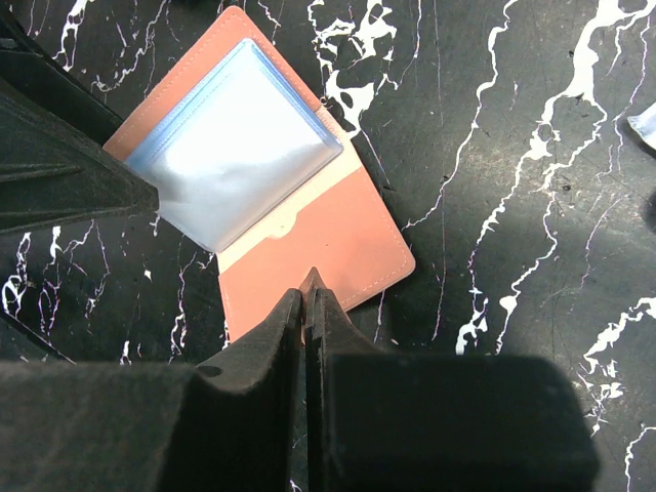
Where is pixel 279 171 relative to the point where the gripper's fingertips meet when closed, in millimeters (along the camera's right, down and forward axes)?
(-16, -56, 52)

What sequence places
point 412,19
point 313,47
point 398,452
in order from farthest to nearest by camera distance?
point 313,47
point 412,19
point 398,452

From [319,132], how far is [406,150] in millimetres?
43

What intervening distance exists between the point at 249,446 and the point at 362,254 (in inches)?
5.34

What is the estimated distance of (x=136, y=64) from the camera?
0.261 metres

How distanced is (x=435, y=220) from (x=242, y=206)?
99 mm

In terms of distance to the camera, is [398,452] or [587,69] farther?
[587,69]

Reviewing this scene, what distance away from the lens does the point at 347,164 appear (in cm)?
19.8

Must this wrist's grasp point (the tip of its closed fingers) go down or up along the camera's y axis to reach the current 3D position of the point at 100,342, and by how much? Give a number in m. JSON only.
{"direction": "down", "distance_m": 0.051}

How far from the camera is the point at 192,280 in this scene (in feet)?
0.831

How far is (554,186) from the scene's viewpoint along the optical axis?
0.565 ft

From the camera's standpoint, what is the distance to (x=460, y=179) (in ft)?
0.614

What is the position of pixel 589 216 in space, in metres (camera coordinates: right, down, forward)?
(0.110, -0.014, 0.168)

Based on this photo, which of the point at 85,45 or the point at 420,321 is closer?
the point at 420,321

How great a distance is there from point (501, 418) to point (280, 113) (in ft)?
0.575

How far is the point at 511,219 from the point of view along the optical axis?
180 mm

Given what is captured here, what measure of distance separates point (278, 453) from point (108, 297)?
259 mm

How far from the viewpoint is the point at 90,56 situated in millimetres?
277

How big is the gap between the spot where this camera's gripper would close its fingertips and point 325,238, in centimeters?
5.4

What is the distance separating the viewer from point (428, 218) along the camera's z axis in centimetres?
19.4

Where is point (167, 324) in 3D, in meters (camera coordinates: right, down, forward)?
(-0.106, 0.049, 0.264)

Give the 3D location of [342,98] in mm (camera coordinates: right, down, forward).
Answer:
(7, -78, 207)

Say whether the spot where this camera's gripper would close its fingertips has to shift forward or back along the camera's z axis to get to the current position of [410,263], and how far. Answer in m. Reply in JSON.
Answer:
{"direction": "forward", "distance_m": 0.026}

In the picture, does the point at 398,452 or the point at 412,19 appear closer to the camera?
the point at 398,452

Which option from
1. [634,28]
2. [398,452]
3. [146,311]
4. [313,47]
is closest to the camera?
[398,452]

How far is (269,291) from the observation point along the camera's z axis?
0.689ft

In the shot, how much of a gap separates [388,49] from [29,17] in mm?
285
